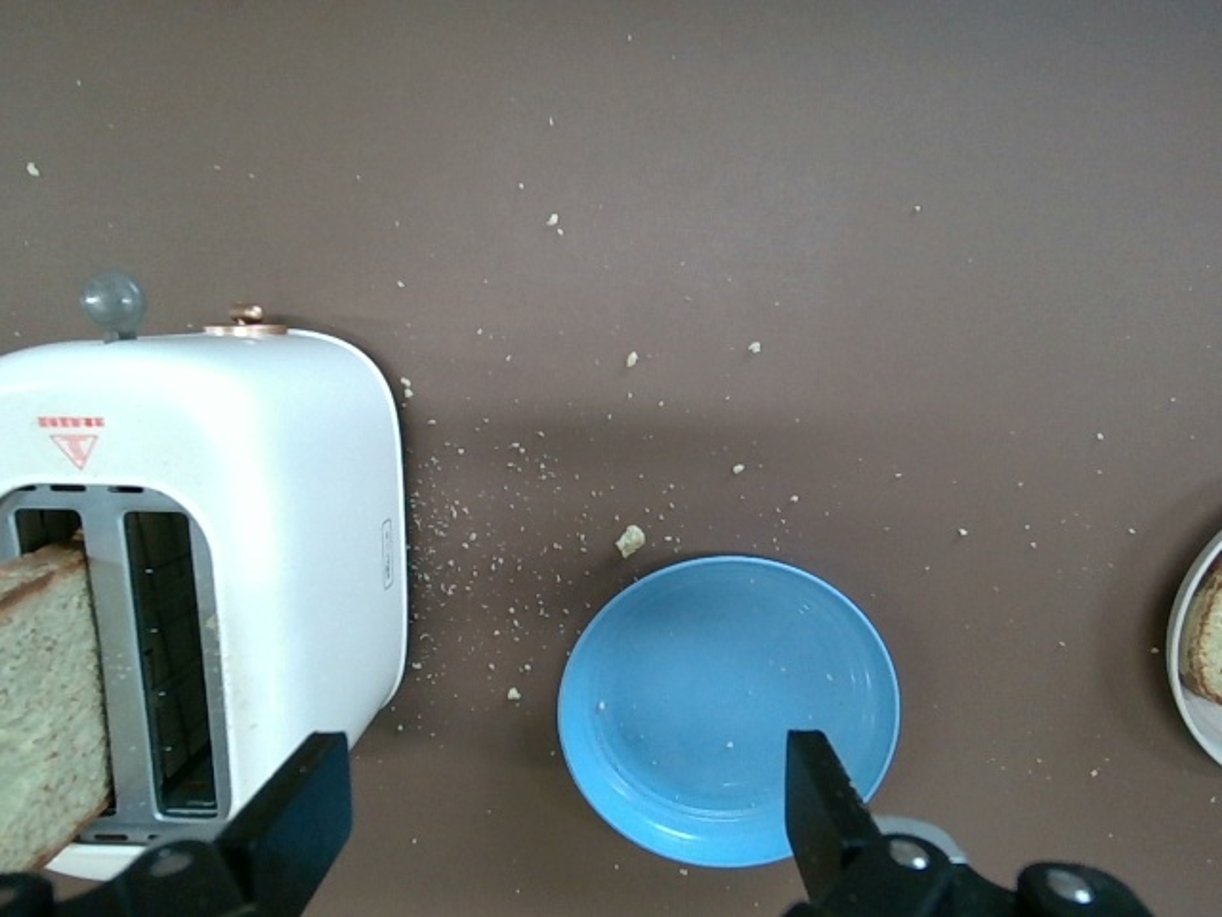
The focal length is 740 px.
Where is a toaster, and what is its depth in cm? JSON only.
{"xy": [222, 463], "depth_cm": 26.8}
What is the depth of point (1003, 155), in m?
0.39
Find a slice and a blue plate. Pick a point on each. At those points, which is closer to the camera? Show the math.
Slice: at (52, 715), depth ≈ 26.8 cm
Blue plate: at (718, 654), depth ≈ 43.9 cm
Comparison: 26.8 < 43.9
Answer: slice
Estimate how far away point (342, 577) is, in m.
0.34
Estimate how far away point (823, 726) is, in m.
0.45
